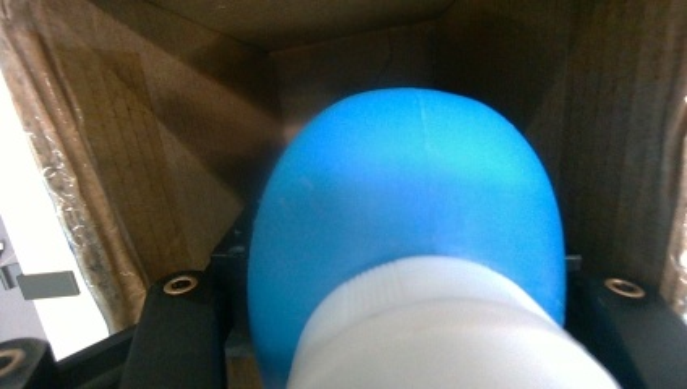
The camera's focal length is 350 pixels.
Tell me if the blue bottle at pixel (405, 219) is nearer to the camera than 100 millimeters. Yes.
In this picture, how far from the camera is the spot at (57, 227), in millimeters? 262 millimeters.
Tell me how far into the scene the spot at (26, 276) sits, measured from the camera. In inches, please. 10.7 inches.
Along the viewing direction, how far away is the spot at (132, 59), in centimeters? 7.9 centimeters.
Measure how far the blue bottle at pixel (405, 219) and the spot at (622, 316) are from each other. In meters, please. 0.042 meters.
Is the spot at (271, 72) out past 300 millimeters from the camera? No.
